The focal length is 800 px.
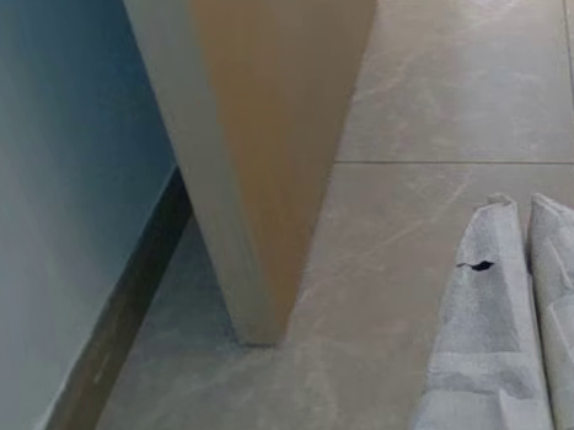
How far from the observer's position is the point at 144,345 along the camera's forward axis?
107.2cm

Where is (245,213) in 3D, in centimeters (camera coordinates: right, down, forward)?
(-4.1, -0.1, 88.8)

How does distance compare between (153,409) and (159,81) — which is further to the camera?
(153,409)

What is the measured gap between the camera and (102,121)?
105.1 cm

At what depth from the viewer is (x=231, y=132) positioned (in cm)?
85.5

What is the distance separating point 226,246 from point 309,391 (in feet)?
0.661

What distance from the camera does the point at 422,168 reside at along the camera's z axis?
1269 millimetres

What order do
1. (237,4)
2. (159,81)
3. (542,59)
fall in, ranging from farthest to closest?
(542,59), (237,4), (159,81)

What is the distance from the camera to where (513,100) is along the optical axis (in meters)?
1.382

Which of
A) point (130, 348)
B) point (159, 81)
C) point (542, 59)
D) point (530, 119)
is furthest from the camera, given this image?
point (542, 59)

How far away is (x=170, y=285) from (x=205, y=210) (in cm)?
28.6

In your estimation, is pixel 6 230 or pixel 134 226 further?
pixel 134 226

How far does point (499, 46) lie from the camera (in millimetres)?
1534

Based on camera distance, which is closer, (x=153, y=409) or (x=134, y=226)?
(x=153, y=409)

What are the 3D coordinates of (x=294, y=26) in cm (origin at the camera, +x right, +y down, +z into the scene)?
(1.5, -24.8, 109.4)

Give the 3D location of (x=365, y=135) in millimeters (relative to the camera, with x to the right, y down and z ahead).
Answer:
(136, -133, 1367)

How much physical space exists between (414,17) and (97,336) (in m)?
0.988

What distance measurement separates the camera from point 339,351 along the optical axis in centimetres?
100.4

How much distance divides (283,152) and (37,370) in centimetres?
37.5

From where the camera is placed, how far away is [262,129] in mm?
946

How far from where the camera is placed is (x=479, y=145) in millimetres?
1292

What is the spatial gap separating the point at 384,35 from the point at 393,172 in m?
0.462

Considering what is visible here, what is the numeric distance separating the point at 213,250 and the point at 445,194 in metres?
0.428
